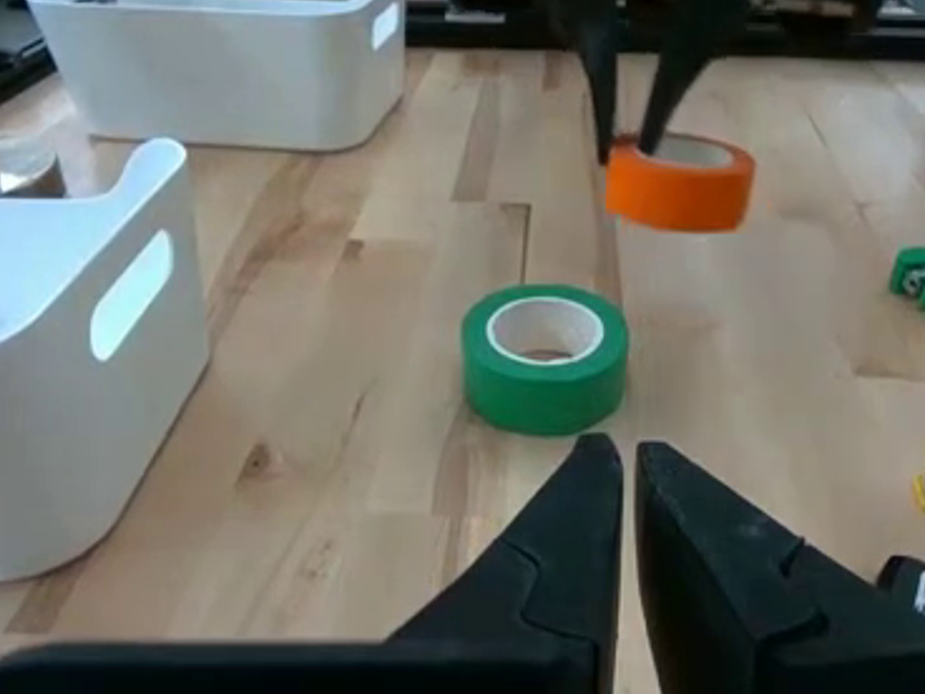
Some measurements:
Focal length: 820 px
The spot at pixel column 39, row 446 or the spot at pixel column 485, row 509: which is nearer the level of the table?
The spot at pixel column 485, row 509

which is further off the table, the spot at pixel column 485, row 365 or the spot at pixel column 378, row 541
The spot at pixel column 485, row 365

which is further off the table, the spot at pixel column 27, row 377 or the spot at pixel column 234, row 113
The spot at pixel column 27, row 377

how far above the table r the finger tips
Approx. 11.6 cm

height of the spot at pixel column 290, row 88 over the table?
Approx. 4.0 cm

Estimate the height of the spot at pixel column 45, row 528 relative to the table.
Approx. 1.9 cm

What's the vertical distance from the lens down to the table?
Approx. 19.4 cm

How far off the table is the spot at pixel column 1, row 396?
Approx. 6.7 cm

